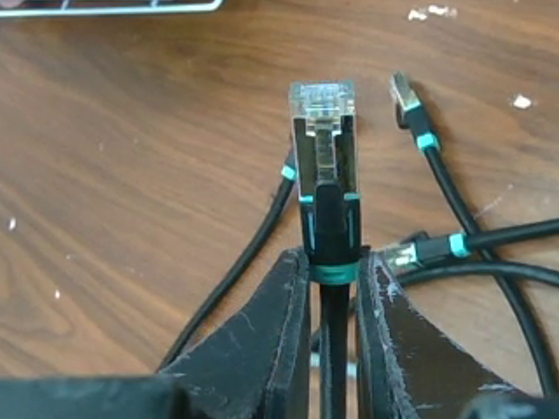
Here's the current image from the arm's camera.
Q: how far away is the spot at pixel (498, 93) from the spot at pixel (205, 75)
(in centimetres)
A: ~19.5 cm
Q: From the camera, how far is the spot at pixel (236, 306)? (in centimetres)
A: ~37.3 cm
Q: From the camera's point of view, which is nearer: the spot at pixel (385, 357) or the spot at pixel (369, 25)?
A: the spot at pixel (385, 357)
Q: Which one is closer up, the spot at pixel (205, 75) or the spot at pixel (441, 103)?
A: the spot at pixel (441, 103)
Q: Tell me how far it is between the spot at pixel (369, 25) and the spot at pixel (385, 357). (in centimetres)
A: ~28.7 cm
Q: Which has the larger distance to the camera, the spot at pixel (69, 54) or the spot at pixel (498, 93)?
A: the spot at pixel (69, 54)
